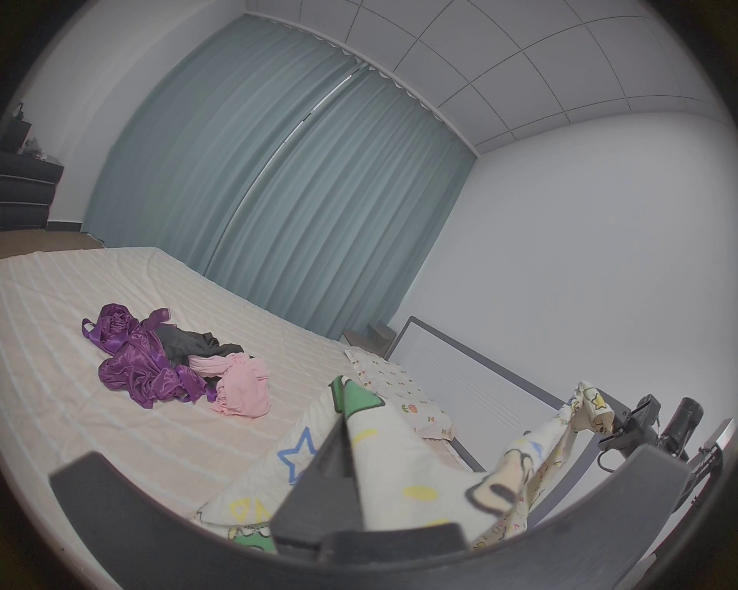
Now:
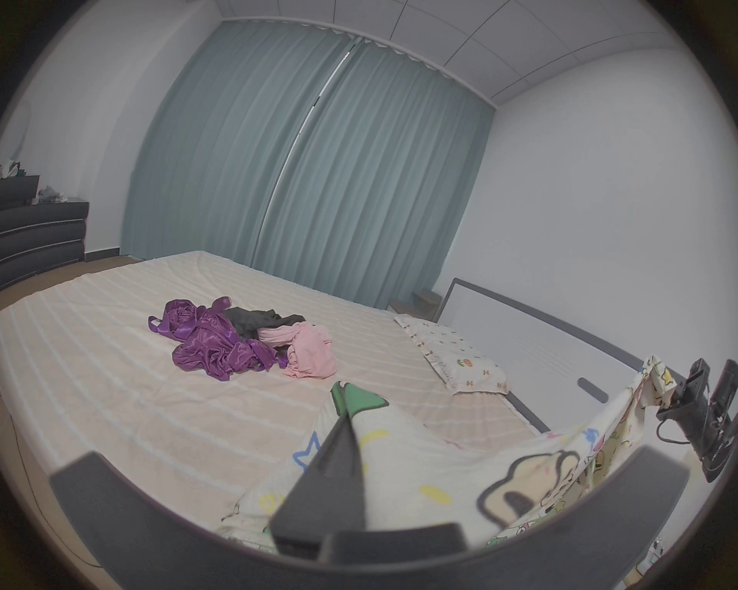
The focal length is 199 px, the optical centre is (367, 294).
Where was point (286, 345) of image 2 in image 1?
[217, 377]
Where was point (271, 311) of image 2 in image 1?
[208, 335]
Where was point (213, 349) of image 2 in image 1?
[138, 372]
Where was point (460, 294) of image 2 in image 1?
[414, 333]
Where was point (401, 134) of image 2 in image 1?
[381, 167]
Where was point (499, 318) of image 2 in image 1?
[449, 362]
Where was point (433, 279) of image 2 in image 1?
[390, 314]
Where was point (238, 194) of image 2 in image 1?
[206, 195]
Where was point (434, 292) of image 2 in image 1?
[390, 327]
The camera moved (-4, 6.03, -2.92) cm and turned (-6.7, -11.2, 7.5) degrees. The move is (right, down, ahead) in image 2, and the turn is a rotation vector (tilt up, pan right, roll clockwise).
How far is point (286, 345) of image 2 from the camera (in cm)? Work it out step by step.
Match in image 1: (217, 377)
Lens distortion: too large to triangulate
Depth by eye ≈ 56.4 cm
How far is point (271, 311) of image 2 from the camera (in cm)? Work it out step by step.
Match in image 1: (208, 335)
Lens distortion: too large to triangulate
Depth by eye ≈ 66.2 cm
